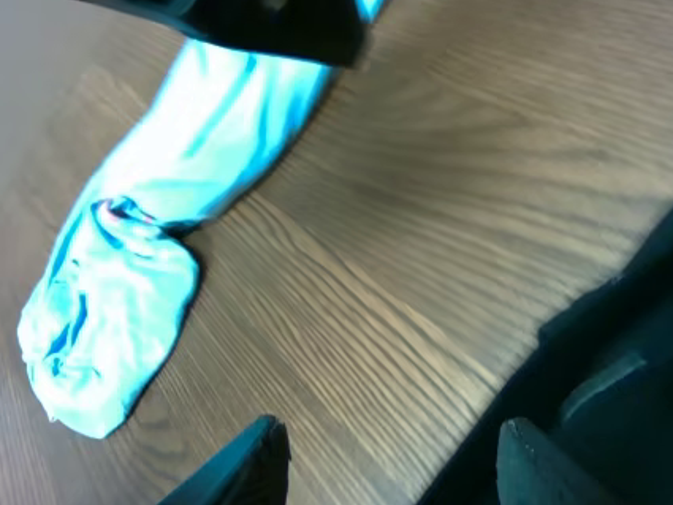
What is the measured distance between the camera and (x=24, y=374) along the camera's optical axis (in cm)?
51.1

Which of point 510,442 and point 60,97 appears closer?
point 510,442

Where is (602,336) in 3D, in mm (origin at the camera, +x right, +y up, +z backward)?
(114, -36, -209)

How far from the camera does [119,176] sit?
47.1cm

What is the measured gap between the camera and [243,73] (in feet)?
1.403

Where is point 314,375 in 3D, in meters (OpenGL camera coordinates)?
(-0.012, -0.071, -0.300)

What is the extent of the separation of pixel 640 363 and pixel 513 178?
0.366ft

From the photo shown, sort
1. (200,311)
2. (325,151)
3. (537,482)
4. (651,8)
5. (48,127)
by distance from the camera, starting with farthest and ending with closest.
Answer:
(48,127) → (200,311) → (325,151) → (651,8) → (537,482)

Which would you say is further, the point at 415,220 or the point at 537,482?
the point at 415,220

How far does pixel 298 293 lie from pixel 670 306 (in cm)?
20.8

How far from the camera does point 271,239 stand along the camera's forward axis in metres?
0.363

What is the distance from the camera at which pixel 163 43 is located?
22.67 inches

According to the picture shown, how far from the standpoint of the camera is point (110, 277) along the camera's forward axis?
0.427 metres

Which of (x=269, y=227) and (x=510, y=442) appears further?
(x=269, y=227)

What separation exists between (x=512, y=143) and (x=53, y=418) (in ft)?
1.379

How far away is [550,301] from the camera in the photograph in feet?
0.754

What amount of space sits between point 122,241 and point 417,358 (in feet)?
0.842

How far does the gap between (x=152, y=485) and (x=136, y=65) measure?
450 mm

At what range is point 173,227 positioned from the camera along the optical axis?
1.344 feet

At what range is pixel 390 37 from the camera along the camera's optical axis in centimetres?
35.9

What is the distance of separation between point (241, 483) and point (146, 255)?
1.185 feet

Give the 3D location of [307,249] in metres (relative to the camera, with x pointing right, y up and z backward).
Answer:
(-0.017, 0.002, -0.338)

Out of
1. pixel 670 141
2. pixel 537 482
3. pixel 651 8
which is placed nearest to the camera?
pixel 537 482
